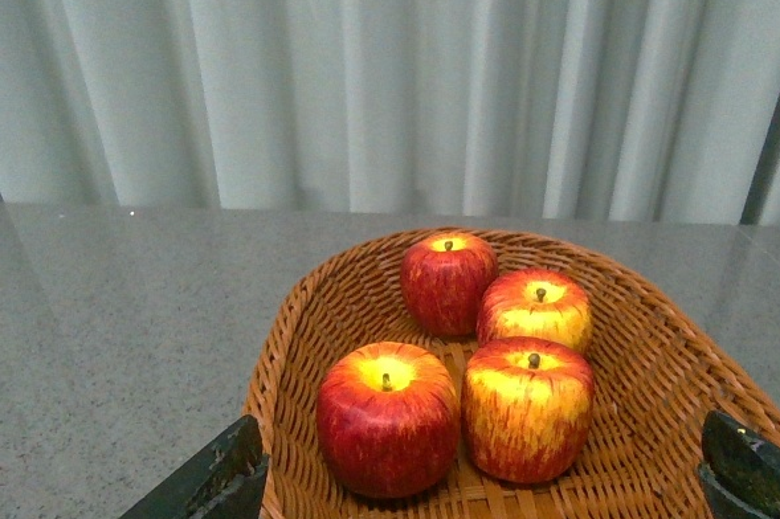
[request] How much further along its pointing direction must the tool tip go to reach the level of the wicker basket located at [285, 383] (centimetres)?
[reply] 13.5 cm
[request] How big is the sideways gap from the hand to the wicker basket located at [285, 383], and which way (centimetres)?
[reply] 7.9 cm left
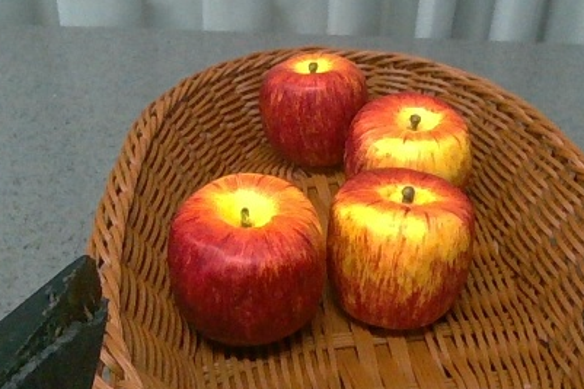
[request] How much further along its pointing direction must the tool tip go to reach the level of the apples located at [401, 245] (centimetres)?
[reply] 10.9 cm
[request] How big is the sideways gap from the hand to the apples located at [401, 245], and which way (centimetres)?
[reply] 4.1 cm right
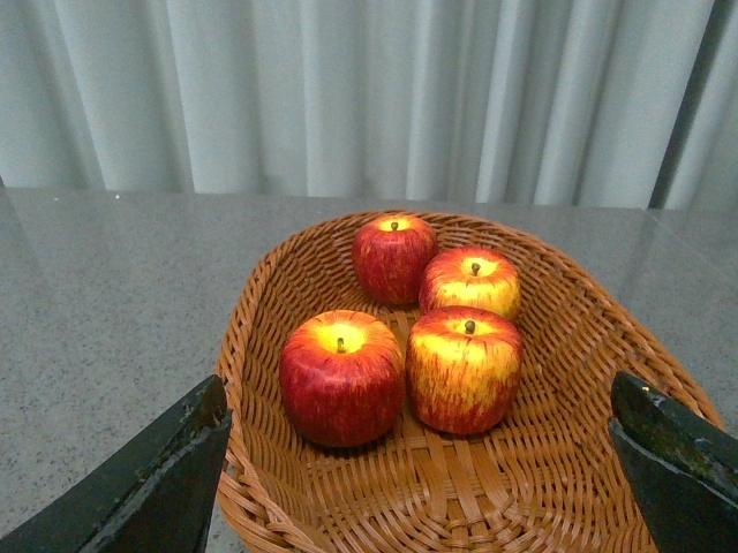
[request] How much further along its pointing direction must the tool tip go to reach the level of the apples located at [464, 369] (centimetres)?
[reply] 10.8 cm
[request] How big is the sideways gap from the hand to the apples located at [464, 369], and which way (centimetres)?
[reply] 4.1 cm right
